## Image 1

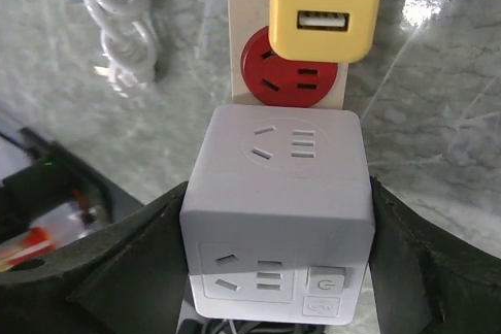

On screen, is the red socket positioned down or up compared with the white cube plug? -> up
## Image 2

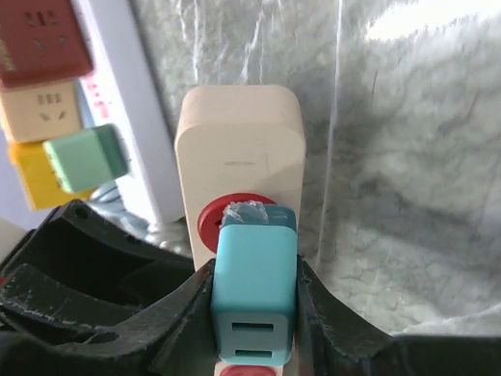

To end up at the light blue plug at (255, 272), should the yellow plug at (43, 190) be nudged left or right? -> right
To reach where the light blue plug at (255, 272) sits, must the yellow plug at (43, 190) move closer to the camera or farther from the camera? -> closer
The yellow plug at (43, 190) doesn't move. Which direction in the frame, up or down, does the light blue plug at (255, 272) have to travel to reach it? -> up
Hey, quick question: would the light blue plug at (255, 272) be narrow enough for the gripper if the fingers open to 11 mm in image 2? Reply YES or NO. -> NO
